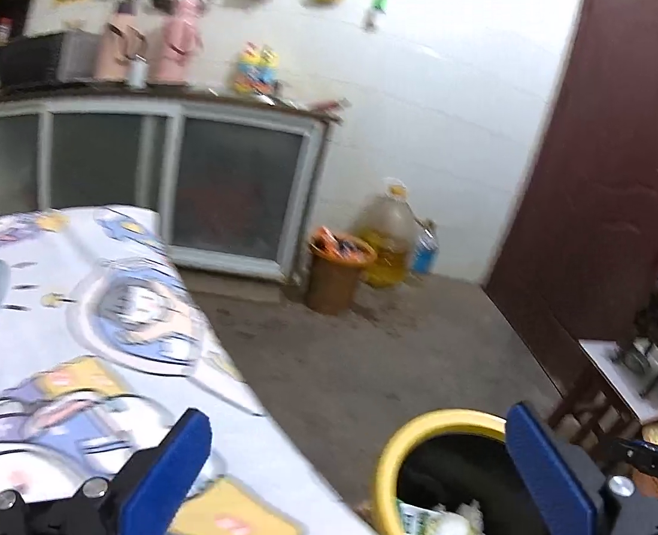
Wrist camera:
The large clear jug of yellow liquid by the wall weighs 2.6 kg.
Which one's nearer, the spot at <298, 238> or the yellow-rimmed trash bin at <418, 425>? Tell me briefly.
The yellow-rimmed trash bin at <418, 425> is nearer.

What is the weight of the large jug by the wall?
2.6 kg

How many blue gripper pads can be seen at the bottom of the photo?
There are two blue gripper pads.

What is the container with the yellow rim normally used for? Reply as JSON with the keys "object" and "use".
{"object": "trash bin", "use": "holding rubbish until it is thrown out"}

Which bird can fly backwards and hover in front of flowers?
The hummingbird

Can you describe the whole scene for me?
This is a tilted view of a room with a white tiled wall, a grey floor and a dark reddish-brown door on the right. A table covered with a cartoon-print cloth fills the lower left, and a low cabinet with framed panels stands behind it. Several containers sit on the floor, and two blue gripper pads show at the bottom.

